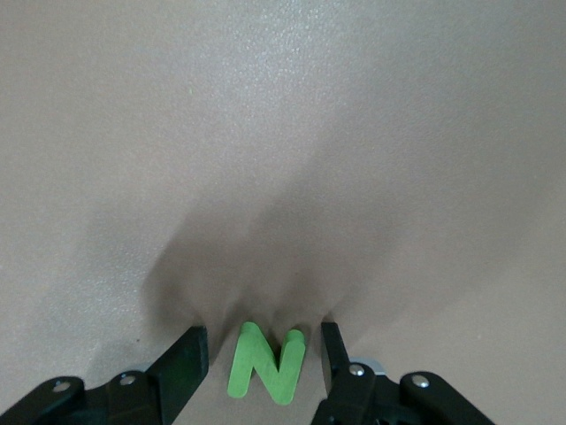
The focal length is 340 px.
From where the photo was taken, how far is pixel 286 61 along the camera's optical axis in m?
0.134

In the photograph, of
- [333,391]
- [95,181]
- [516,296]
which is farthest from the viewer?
[516,296]

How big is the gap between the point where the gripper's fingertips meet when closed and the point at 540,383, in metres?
0.138

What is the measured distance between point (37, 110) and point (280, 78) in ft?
0.311

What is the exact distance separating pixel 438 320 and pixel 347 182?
78 millimetres

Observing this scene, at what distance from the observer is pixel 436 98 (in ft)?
0.461

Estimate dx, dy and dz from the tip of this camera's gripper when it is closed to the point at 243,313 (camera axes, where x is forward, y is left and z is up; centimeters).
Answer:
(-1.4, 0.7, 1.6)

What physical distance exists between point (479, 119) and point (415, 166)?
0.033 m

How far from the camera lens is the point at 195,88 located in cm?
13.3

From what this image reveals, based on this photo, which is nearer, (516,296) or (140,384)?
(140,384)

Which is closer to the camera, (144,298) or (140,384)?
(140,384)

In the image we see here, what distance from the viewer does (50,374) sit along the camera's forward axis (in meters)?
0.148

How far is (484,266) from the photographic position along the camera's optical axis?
0.507 ft

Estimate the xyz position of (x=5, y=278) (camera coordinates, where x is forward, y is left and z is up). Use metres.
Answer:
(0.140, 0.115, -0.027)

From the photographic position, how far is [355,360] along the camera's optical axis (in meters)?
0.158

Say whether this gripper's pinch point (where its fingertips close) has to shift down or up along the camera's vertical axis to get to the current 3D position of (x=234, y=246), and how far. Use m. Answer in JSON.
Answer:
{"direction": "up", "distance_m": 0.046}

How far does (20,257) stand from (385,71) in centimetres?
16.7

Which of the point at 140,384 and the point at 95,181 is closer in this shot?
the point at 140,384

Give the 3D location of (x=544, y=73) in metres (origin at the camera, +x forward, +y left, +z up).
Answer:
(0.142, -0.108, 0.059)

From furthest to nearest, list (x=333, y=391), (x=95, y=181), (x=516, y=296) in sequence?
(x=516, y=296) → (x=95, y=181) → (x=333, y=391)

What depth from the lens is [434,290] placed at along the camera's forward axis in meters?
0.155

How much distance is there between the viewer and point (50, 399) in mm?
99

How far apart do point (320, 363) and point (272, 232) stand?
0.066m

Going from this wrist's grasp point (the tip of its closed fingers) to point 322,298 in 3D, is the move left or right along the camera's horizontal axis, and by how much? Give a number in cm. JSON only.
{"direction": "right", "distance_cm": 2.7}

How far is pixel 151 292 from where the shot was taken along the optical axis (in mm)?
146

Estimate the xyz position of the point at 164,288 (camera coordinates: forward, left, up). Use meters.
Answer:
(0.146, 0.052, -0.032)

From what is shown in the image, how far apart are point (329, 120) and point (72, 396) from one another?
0.421 feet
